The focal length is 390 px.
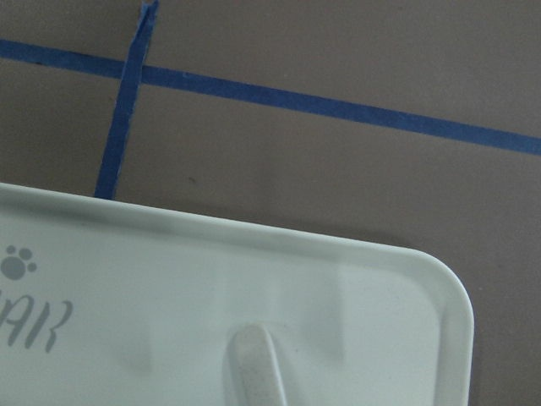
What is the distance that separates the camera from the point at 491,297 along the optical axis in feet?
0.642

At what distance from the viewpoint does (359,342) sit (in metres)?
0.187

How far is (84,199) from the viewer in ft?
0.603

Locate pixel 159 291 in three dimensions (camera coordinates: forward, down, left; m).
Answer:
(0.185, 0.040, 0.052)

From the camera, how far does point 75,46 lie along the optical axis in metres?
0.201

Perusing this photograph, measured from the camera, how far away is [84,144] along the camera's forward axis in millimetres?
194

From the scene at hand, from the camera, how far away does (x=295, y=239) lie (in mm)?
190

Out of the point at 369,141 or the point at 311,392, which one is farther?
the point at 369,141

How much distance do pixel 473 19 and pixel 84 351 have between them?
0.263 m

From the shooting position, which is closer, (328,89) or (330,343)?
(330,343)

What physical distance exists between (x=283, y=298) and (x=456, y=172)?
11.0cm

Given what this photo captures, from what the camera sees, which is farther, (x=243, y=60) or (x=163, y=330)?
(x=243, y=60)

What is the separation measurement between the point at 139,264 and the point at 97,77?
9.7cm

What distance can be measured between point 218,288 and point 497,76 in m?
0.186

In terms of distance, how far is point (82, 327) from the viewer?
0.180 meters

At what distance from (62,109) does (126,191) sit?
0.174ft

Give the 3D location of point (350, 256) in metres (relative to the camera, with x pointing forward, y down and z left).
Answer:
(0.191, 0.025, -0.039)

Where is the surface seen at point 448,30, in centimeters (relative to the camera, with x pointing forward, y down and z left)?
(21.6, -9.6, -9.8)

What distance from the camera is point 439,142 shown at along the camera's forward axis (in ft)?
0.675

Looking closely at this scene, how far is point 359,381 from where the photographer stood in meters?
0.184

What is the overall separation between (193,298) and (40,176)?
9.5cm
